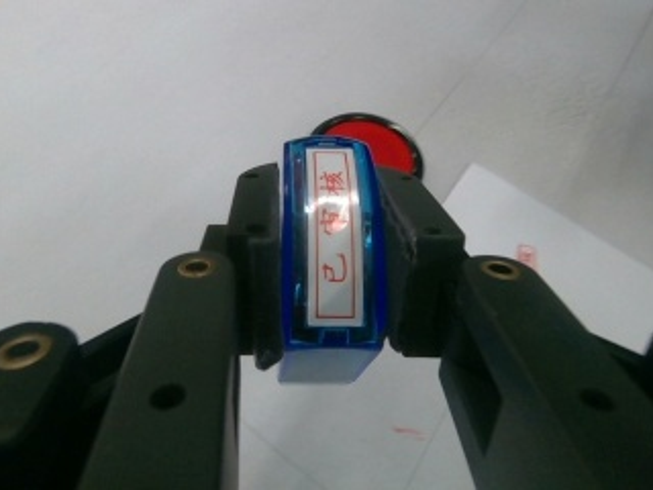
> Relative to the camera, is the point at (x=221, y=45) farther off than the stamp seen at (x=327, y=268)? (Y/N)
Y.
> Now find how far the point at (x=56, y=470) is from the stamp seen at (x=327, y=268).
55 mm.
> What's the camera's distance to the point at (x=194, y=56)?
298 mm.
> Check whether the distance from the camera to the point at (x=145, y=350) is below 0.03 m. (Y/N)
N.
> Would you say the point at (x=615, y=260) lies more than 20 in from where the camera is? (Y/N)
N.
